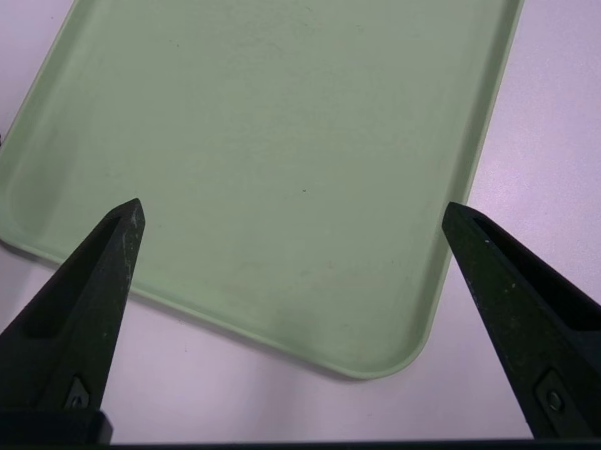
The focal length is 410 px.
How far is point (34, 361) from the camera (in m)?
0.069
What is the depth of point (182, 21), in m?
0.267
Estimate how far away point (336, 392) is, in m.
0.217
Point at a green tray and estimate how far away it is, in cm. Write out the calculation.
Position in the image: (271, 124)
Edges: (37, 75), (468, 197)
Size in the image = √((468 - 37)² + (197 - 75)²) = 448 px
Actual size ≈ 27.4 cm
Depth = focal length · actual size / size in the image = 410 · 27.4 / 448 = 25.1 cm
